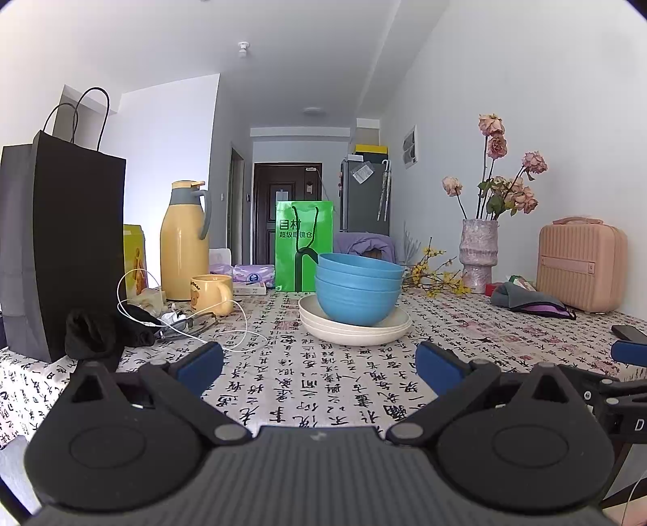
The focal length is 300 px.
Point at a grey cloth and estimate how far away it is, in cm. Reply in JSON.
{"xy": [356, 243], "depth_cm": 155.5}
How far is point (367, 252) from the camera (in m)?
1.55
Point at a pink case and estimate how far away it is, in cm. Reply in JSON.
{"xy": [571, 269], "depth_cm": 61.2}
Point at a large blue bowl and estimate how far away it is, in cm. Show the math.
Location: (340, 278)
Endpoints: (316, 273), (400, 287)
Apparent size = √((400 - 316)² + (287 - 273)²) = 85 px
True size ≈ 13.2 cm
Depth = focal length · true size / apparent size = 300 · 13.2 / 85 = 46.6 cm
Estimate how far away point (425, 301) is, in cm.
76.7
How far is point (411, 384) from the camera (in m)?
0.33
